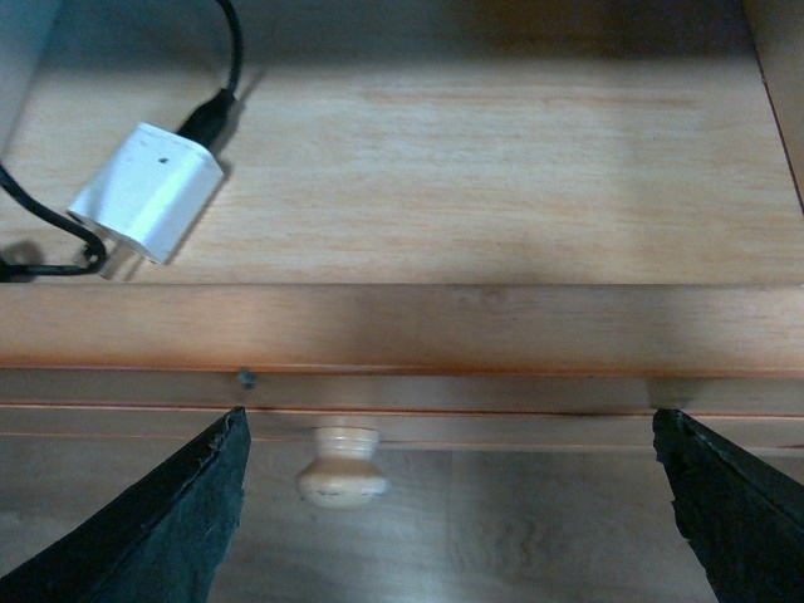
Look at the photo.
> quick check: the round knob left or right of the tool tip
left
> Work out how far the round knob is from the camera's viewpoint. A rough figure will do.
Estimated at 4 in.
